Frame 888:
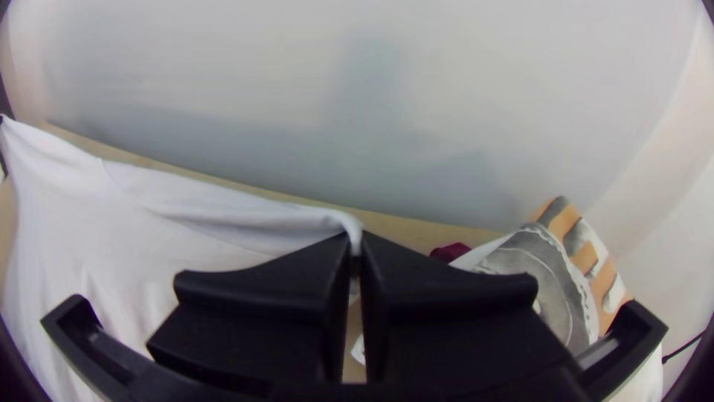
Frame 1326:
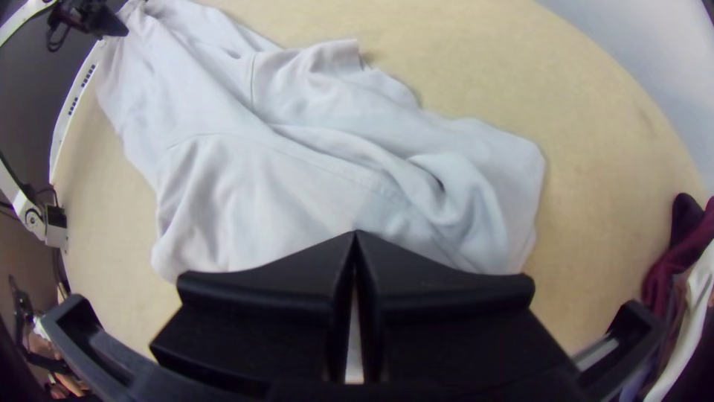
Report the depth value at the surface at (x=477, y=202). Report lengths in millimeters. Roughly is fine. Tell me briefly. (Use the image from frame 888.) Looks like 409 mm.
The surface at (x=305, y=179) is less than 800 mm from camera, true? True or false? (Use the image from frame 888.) True
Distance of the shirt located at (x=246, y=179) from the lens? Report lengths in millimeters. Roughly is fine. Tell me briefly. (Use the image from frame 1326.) Close to 129 mm.
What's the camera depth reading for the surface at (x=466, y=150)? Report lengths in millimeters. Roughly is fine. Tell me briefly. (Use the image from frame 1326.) It's about 115 mm away.
